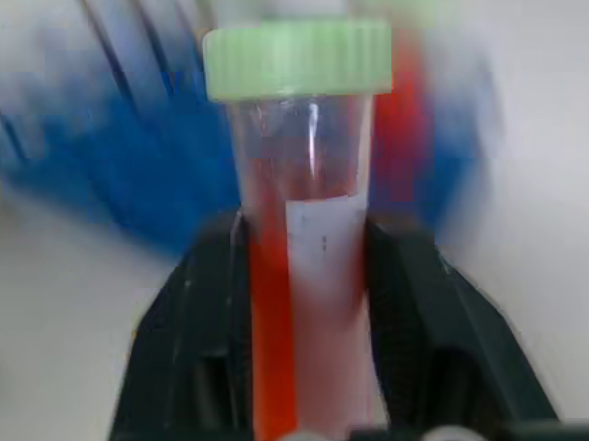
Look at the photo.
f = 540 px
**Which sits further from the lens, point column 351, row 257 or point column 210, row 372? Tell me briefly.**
Looks like point column 351, row 257.

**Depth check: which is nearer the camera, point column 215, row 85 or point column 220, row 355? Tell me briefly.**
Point column 220, row 355 is nearer the lens.

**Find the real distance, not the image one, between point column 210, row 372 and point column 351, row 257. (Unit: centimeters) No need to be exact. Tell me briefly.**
They're about 4 cm apart.

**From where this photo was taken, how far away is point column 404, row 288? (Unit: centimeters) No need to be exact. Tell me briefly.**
That's 8 cm.

